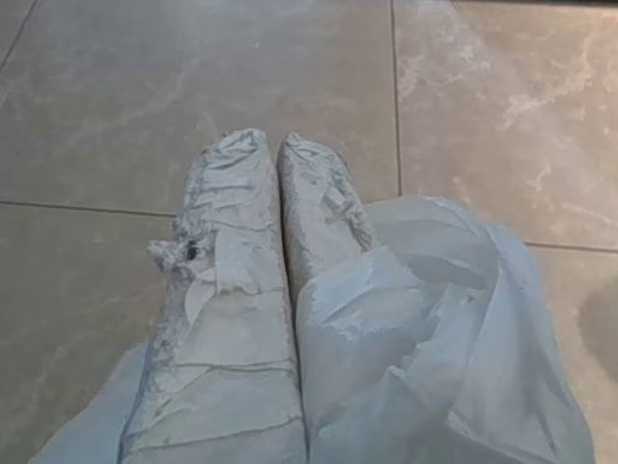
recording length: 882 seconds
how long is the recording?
the recording is 882 seconds long.
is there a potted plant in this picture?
no, there isn't one
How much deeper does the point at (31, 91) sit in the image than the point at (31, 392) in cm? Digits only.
33.0
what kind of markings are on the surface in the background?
it has pale, marble-like veins and dark straight lines running across it.
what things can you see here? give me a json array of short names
["white wrapped gripper fingers", "crumpled translucent white plastic, like a bag", "tiled floor"]
